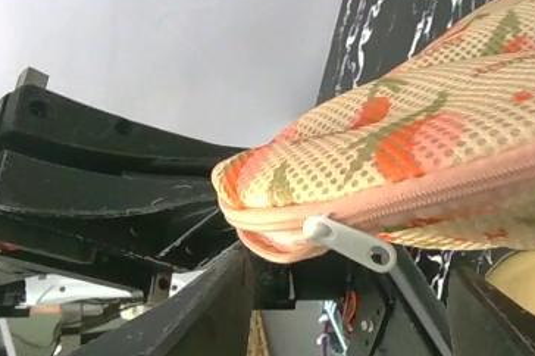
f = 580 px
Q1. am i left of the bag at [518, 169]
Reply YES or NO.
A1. YES

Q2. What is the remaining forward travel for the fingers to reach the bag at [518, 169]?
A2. 0.5 inches

